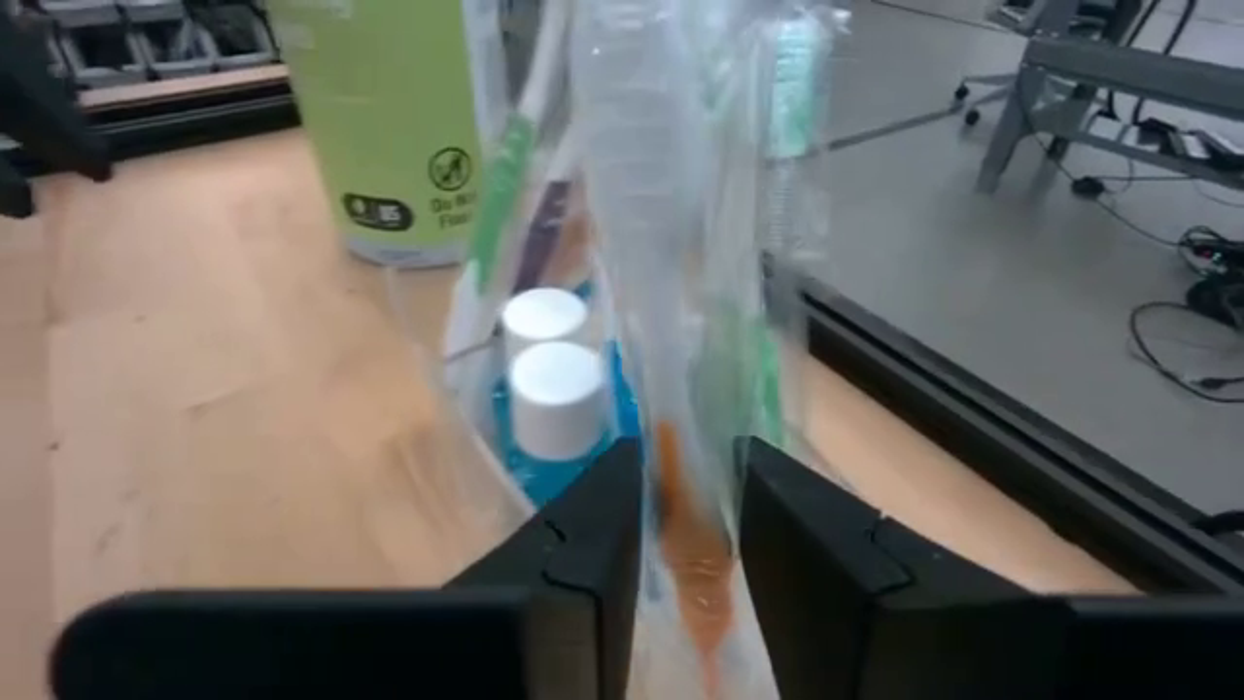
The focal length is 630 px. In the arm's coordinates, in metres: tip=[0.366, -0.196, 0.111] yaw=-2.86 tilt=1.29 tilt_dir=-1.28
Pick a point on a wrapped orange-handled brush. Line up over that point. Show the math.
Wrapped orange-handled brush: pixel (685, 516)
Spot straight below the gripper: (684, 479)
Offset right in the image ~ 0.000 m
Offset up in the image ~ -0.003 m
Image right, in the arm's axes = (cos(yaw), sin(yaw)) = (cos(-2.86), sin(-2.86)) = (-0.961, -0.278)
Image up, in the arm's axes = (-sin(yaw), cos(yaw)) = (0.278, -0.961)
Move = offset right * image right + offset up * image up = 0.000 * (-0.961, -0.278) + (-0.003) * (0.278, -0.961) = (-0.001, 0.003) m
Goal = tip + move = (0.366, -0.196) + (-0.001, 0.003) = (0.365, -0.193) m
Length of the move = sqrt((-0.001)**2 + 0.003**2) = 0.003 m
Lined up already (within 0.02 m)? 0.003 < 0.02, so yes
